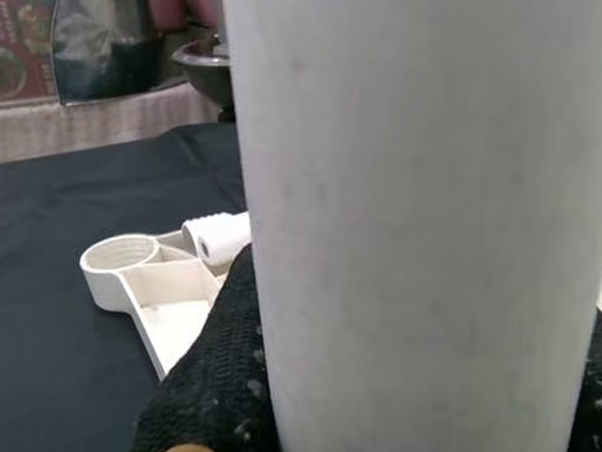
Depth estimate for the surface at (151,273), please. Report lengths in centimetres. Roughly 33.5cm
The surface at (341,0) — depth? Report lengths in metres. Roughly 0.047m
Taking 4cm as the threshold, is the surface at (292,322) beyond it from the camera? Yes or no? Yes
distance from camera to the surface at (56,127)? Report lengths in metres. Roughly 0.876m
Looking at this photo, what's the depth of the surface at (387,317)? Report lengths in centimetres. Roughly 5.5cm
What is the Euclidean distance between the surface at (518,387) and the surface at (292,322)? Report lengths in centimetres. Roughly 2.5cm
